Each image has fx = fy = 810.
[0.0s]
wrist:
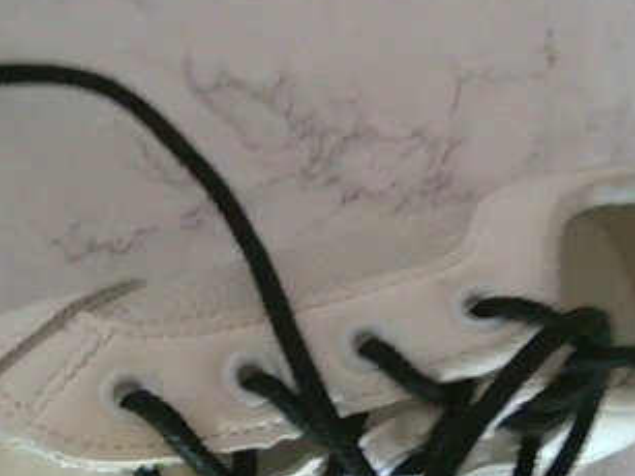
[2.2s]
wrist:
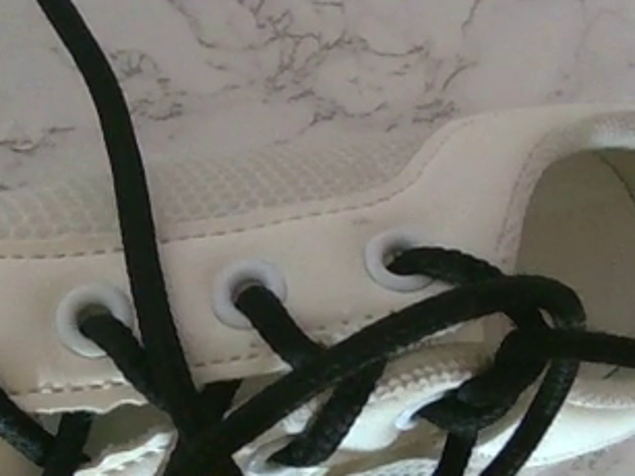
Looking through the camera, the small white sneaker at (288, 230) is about 10 cm away.
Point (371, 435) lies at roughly 10 cm from the camera.
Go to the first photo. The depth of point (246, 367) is 13 cm.
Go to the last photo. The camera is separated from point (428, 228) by 10 cm.
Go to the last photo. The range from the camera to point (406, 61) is 21 cm.
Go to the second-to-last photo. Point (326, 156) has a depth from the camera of 22 cm.
